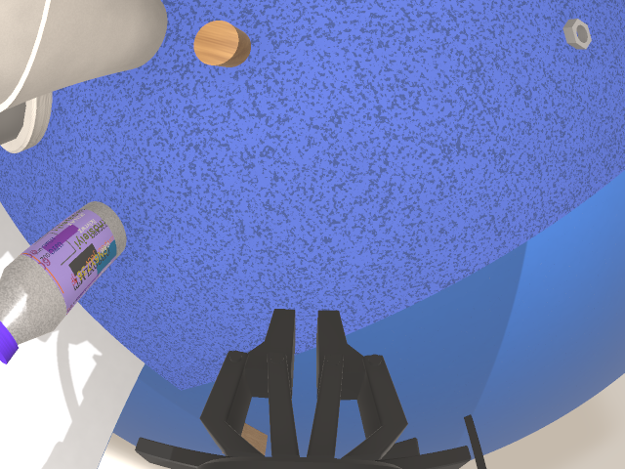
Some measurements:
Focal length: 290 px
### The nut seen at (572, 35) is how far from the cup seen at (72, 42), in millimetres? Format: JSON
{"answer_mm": 269}

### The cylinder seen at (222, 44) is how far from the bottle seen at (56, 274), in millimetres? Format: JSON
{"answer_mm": 160}

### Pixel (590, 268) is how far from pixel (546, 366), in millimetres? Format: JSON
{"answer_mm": 974}

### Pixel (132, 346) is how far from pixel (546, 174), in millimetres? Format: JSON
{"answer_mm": 429}

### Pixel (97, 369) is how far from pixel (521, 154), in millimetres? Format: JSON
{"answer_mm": 636}

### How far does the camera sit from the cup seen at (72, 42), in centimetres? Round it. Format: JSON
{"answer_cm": 6}

